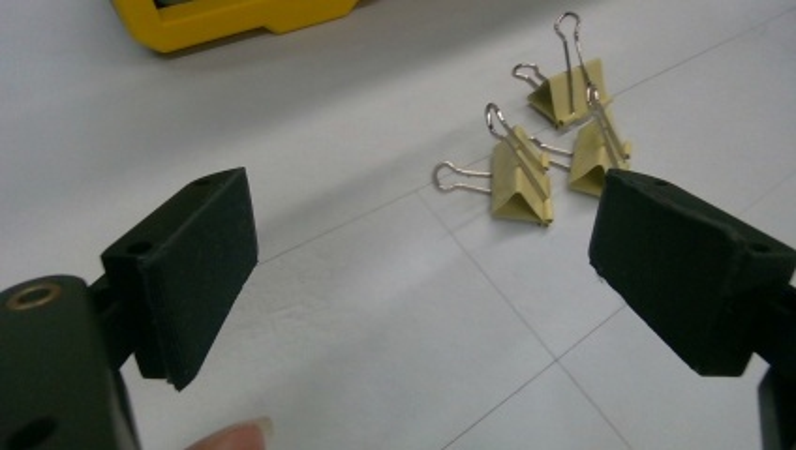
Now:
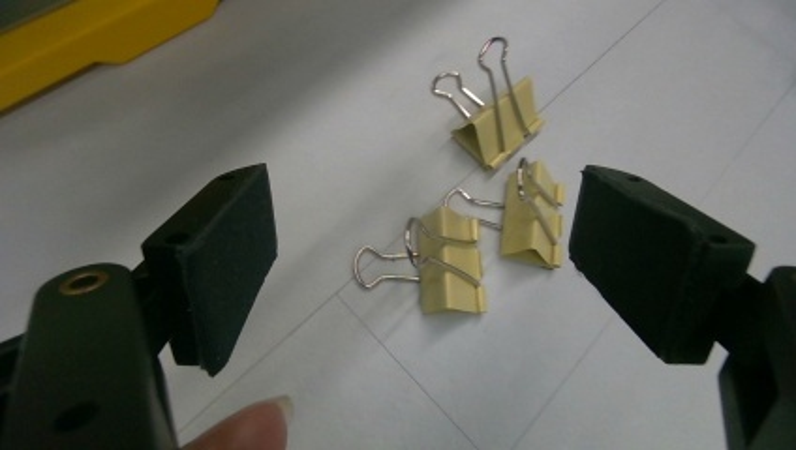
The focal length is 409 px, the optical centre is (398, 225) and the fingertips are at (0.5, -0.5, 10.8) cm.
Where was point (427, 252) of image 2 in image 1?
[500, 173]
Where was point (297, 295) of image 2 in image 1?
[382, 186]
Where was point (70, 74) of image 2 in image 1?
[246, 29]
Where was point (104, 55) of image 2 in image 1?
[270, 21]
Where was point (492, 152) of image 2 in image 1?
[564, 112]
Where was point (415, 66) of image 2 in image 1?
[501, 57]
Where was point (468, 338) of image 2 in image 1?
[533, 244]
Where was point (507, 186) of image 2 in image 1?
[576, 140]
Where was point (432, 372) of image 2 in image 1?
[496, 264]
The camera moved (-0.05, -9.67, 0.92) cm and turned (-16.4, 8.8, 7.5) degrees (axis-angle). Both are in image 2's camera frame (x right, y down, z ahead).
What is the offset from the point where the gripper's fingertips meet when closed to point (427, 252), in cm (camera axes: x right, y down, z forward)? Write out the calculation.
In image 1: (500, 173)
Lens distortion: small
With the camera's turn undone = (500, 173) rotated by (16.4, -8.8, -7.5) degrees = (425, 39)
Parallax in y = 39 − 252 = -213 px
Pixels from centre = 39 − 225 = -186 px
Depth = (focal length × move down − pixels from centre × move ahead) / parallax = (409 × (-9.67) − (-186) × 0.92) / (-213) = (-3955.03 − (-171.12)) / (-213) = -3783.91 / (-213) = 17.8 cm
Right of the camera = (x − centre x) × depth / focal length = (427 − 398) × 17.8 / 409 = 1.3 cm
Down from the camera = (y − centre y) × depth / focal length = (252 − 225) × 17.8 / 409 = 1.2 cm
From the fingertips = (right, down, depth) − fingertips = (1.3, 1.2, 17.8) − (0.5, -0.5, 10.8) = (0.8, 1.7, 7.0) cm
Would closing now pinch that exact spot? no
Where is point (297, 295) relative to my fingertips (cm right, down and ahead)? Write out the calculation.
In image 1: (382, 186)
Lens distortion: small
With the camera's turn undone = (382, 186) rotated by (16.4, -8.8, -7.5) degrees = (301, 66)
Parallax in y = 66 − 295 = -229 px
Pixels from centre = 66 − 225 = -159 px
Depth = (focal length × move down − pixels from centre × move ahead) / parallax = (409 × (-9.67) − (-159) × 0.92) / (-229) = (-3955.03 − (-146.28)) / (-229) = -3808.75 / (-229) = 16.6 cm
Right of the camera = (x − centre x) × depth / focal length = (297 − 398) × 16.6 / 409 = -4.1 cm
Down from the camera = (y − centre y) × depth / focal length = (295 − 225) × 16.6 / 409 = 2.8 cm
From the fingertips = (right, down, depth) − fingertips = (-4.1, 2.8, 16.6) − (0.5, -0.5, 10.8) = (-4.6, 3.3, 5.8) cm
Would closing now pinch that exact spot? no
